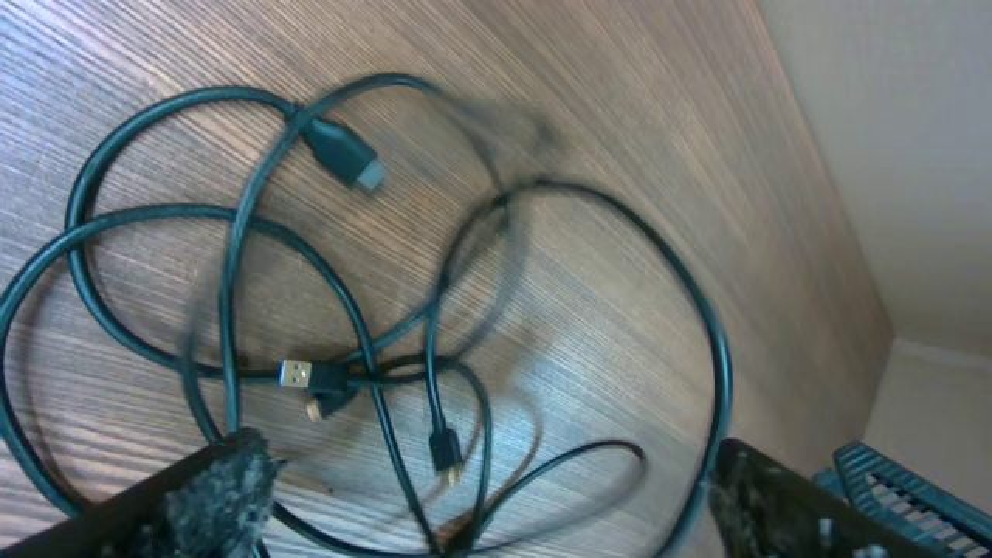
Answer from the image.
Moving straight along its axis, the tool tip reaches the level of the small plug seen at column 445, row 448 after 0.160 metres.
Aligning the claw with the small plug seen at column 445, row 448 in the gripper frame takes 0.031 metres left and 0.156 metres down.
